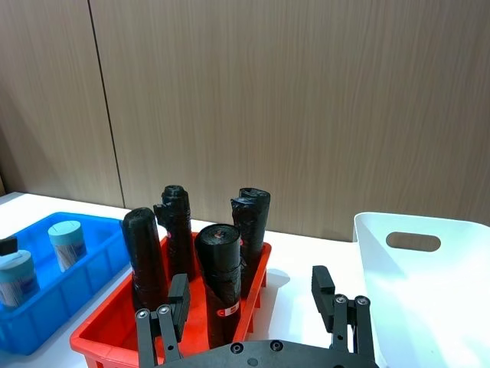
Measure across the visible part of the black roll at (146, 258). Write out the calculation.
Actual size ≈ 3.6 cm
Edge pixels: (131, 261), (161, 257)
Size in the image = √((161 - 131)² + (261 - 257)²) = 30 px
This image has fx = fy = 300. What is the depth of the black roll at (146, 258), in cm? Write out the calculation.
Depth = focal length × actual size / size in the image = 300 × 3.6 / 30 = 36.0 cm
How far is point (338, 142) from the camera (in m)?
0.553
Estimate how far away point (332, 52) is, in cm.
50.4
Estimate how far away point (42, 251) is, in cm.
55.6
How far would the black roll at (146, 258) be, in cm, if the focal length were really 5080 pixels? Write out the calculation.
Depth = focal length × actual size / size in the image = 5080 × 3.6 / 30 = 609.6 cm
